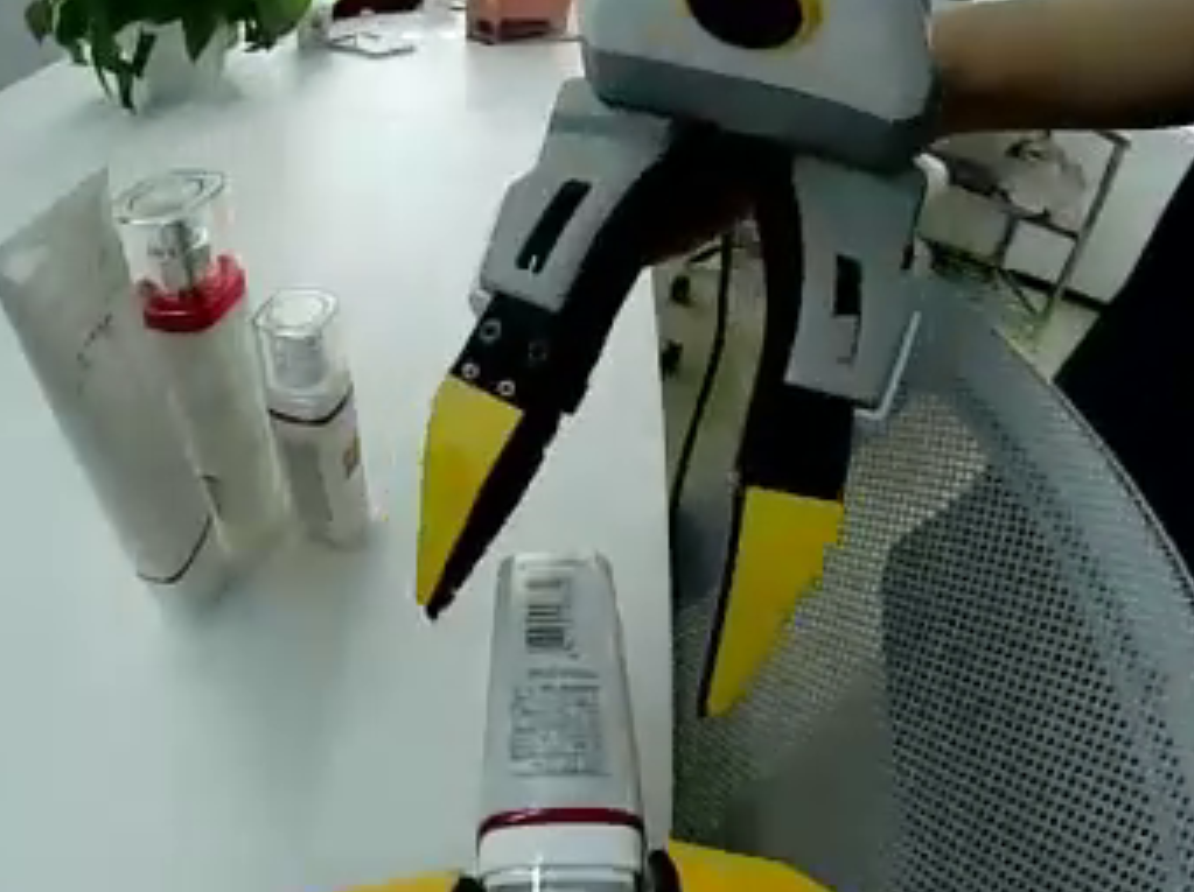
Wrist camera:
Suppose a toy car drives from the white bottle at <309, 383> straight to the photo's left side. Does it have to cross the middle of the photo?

No

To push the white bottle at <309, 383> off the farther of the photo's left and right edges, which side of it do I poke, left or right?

Left

